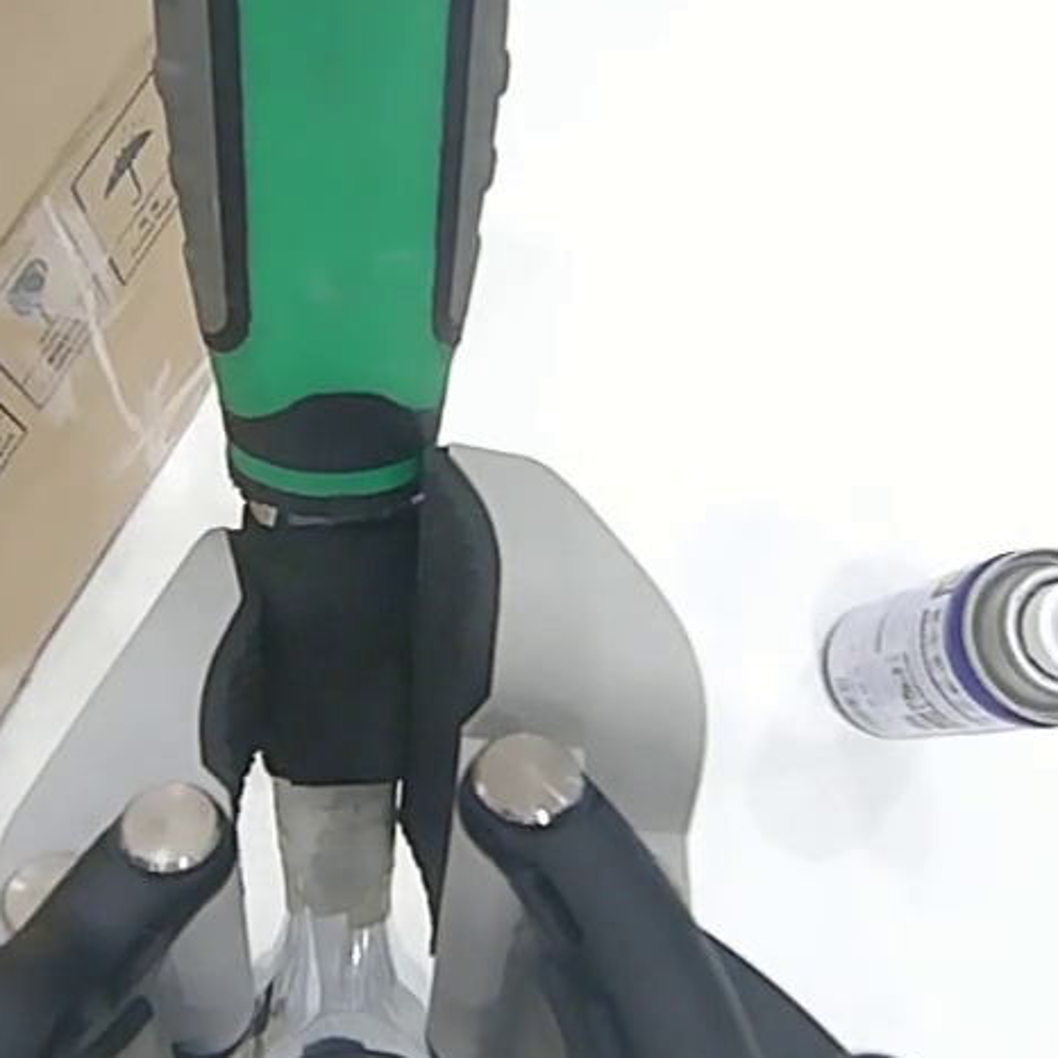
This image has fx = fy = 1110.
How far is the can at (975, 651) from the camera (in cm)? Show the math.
Real size: about 4.2 cm
Opposite edges: (955, 570), (996, 735)
Size in the image = sqrt((996 - 955)^2 + (735 - 570)^2) = 170 px
Depth = focal length * real size / size in the image = 1110 * 4.2 / 170 = 27.4 cm
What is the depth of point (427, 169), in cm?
9.0
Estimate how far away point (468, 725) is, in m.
0.095
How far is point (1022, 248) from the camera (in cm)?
38.3
